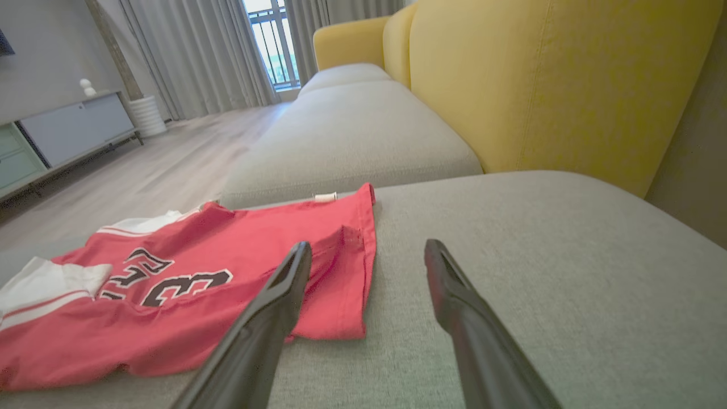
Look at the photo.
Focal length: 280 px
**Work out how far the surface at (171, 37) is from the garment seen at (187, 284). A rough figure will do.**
It comes to 398 cm.

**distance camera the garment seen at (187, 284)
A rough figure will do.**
The depth is 25 cm.

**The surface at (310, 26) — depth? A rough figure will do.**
Close to 299 cm.

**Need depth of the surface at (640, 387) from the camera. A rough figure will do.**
About 15 cm from the camera.

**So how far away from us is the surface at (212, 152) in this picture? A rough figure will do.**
Its depth is about 200 cm.

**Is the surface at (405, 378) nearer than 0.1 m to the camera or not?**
no

